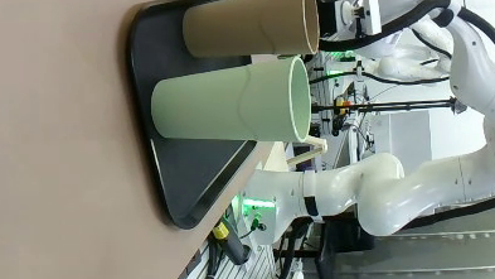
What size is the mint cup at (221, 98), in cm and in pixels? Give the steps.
Physical size ≈ 16.8 cm
Endpoints: (151, 98), (310, 98)
Size in the image = 310 - 151 = 159 px
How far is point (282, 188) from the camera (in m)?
1.027
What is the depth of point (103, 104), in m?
0.396
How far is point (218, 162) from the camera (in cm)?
66.2
